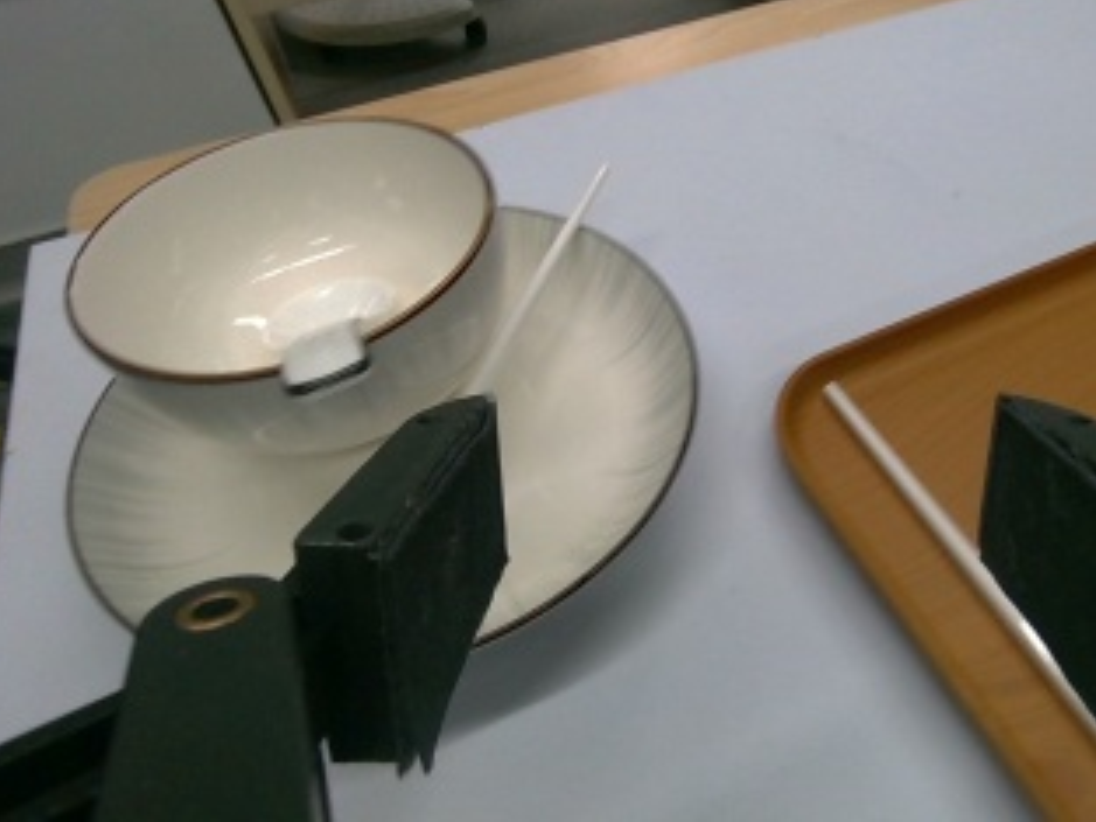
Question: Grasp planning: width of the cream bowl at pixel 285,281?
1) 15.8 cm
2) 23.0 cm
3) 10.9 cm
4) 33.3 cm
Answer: 3

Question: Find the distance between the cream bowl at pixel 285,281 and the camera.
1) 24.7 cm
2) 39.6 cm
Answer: 1

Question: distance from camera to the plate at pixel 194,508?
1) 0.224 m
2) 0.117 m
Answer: 1

